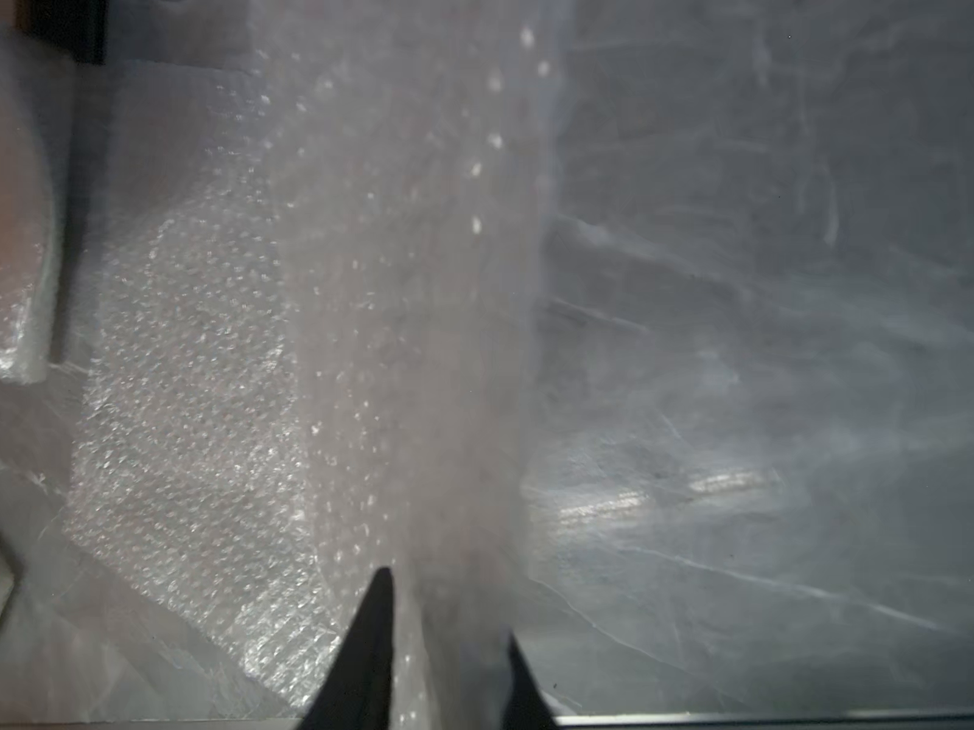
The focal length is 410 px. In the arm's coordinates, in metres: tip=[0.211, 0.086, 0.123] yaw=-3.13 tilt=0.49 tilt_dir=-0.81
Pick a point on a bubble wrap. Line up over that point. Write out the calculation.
Bubble wrap: at (4, 77)
Where the gripper would land: (512, 442)
Error right in the image ≈ -0.284 m
Error up in the image ≈ 0.180 m
Image right, in the arm's axes = (cos(yaw), sin(yaw)) = (cos(-3.13), sin(-3.13)) = (-1.000, -0.012)
Image up, in the arm's axes = (-sin(yaw), cos(yaw)) = (0.012, -1.000)
Move = error right * image right + error up * image up = -0.284 * (-1.000, -0.012) + 0.180 * (0.012, -1.000) = (0.286, -0.177) m
Goal = tip + move = (0.211, 0.086) + (0.286, -0.177) = (0.497, -0.091) m
Distance to move = sqrt(0.286^2 + (-0.177)^2) = 0.336 m
Already lined up (within 0.02 m)? 0.336 >= 0.02, so no
